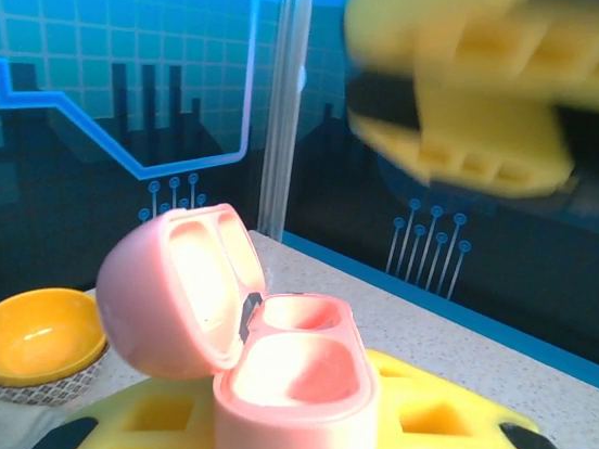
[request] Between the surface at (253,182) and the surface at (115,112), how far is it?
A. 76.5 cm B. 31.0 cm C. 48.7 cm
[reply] B.
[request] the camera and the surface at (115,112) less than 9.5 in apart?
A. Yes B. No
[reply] B.
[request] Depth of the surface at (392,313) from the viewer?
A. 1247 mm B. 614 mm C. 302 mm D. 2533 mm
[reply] B.
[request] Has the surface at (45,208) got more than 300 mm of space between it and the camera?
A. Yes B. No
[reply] A.
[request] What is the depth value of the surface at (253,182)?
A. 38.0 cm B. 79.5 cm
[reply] B.
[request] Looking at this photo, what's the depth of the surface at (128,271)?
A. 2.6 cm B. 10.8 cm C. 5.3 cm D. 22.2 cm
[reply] C.
